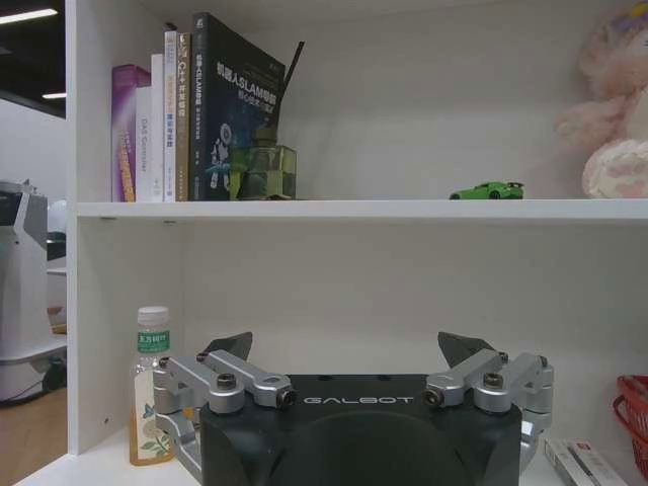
[request] Give the depth of the dark book @ (235, 106) relative to the camera. Use centimeters. Format: JSON
[reply] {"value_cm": 58.9}
[request] Pixel (19, 223): more than 510 centimeters from the lens or not? Format: JSON
[reply] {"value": false}
[request] Tell me the distance from the viewpoint to pixel (19, 415). Use centimeters. Format: JSON
[reply] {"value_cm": 219.1}
[request] What distance is pixel (20, 160) from the camera at (centimeters)? Format: JSON
[reply] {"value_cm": 352.2}
[request] Who's farther from the camera here, pixel (470, 155) or pixel (633, 142)? Format: JSON
[reply] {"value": "pixel (470, 155)"}
[request] Roughly how far is pixel (633, 142) from the dark book @ (235, 106) in the actual scene (centimeters)? Format: JSON
[reply] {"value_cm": 49.3}
